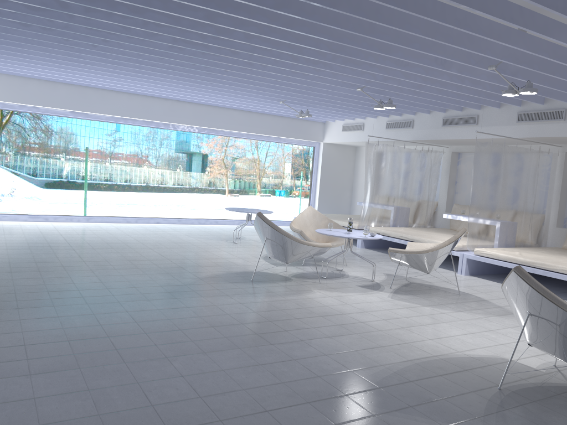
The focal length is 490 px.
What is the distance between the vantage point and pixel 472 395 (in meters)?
2.84

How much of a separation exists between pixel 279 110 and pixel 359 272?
185 inches

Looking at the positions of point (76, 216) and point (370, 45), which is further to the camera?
point (76, 216)

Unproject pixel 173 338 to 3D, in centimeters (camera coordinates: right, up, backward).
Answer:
(-76, -87, -337)

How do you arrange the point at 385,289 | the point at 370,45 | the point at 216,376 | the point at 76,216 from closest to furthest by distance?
the point at 216,376, the point at 370,45, the point at 385,289, the point at 76,216

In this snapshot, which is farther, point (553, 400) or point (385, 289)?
point (385, 289)

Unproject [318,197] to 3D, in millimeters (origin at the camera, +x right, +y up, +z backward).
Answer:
(827, 345, -11551)

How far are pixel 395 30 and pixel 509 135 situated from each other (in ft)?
12.3

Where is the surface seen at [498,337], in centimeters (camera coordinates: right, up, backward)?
(175, -102, -400)

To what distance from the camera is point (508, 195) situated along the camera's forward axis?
23.4ft

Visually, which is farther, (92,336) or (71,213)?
(71,213)

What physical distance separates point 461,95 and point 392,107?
103 cm

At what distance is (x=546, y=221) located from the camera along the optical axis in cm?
772

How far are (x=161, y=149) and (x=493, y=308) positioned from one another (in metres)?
8.38

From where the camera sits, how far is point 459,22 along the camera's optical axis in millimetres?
3908

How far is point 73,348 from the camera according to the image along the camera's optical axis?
3.06m

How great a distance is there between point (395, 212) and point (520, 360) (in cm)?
560

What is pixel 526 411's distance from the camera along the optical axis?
268 cm

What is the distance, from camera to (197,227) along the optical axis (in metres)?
9.78

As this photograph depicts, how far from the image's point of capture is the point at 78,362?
9.37 ft

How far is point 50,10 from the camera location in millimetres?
4588

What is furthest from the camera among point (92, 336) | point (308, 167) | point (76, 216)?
point (308, 167)

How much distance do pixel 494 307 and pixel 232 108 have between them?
6819 millimetres
